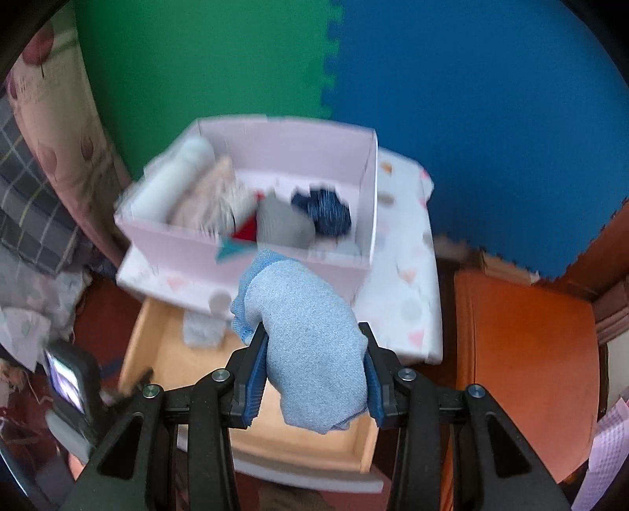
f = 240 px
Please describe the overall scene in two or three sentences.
The view looks down on an open wooden drawer beneath a surface covered with a white, spotted cloth, on which a pale box of rolled and folded fabric items rests. A black gripper in the foreground grasps a light blue piece of fabric. Green and blue interlocking panels stand in the background, with a patterned curtain to the left and an orange-brown seat-like surface to the right.
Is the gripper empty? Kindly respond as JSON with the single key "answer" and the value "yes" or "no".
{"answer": "no"}
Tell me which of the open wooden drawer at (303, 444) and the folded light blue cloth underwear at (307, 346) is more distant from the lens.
The open wooden drawer
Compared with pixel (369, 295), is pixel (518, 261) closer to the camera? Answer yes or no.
No
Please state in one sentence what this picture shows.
A black two-fingered gripper holds a light blue piece of fabric above an open wooden drawer, with a pale box of rolled fabric items behind it.
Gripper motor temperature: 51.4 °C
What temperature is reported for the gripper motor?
The reported gripper motor temperature is 51.4 °C.
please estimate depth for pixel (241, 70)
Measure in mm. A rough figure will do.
325 mm
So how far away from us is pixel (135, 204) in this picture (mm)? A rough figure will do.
200 mm
